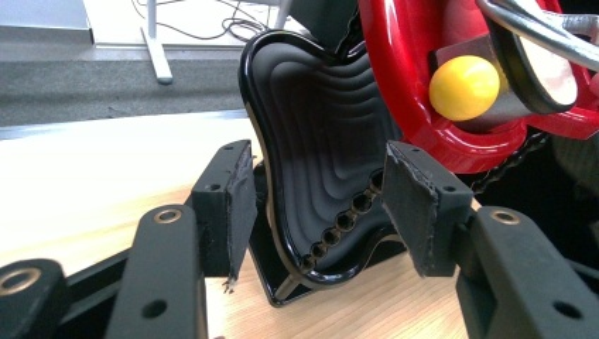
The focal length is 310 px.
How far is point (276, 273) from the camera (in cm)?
40.8
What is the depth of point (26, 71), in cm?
124.9
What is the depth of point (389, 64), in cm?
16.8
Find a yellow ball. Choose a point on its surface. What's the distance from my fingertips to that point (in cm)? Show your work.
Where the fingertips would meet: at (326, 175), depth ~ 11.2 cm
Yellow ball: at (465, 81), depth ~ 14.5 cm
Forward = object depth - fingertip depth = 14.5 - 11.2 = 3.3 cm
Right of the fingertips ~ 6.9 cm
Down from the fingertips ~ -4.4 cm
Total distance = sqrt(forward**2 + right**2 + down**2) = sqrt(3.3**2 + 6.9**2 + (-4.4)**2) = 8.8 cm
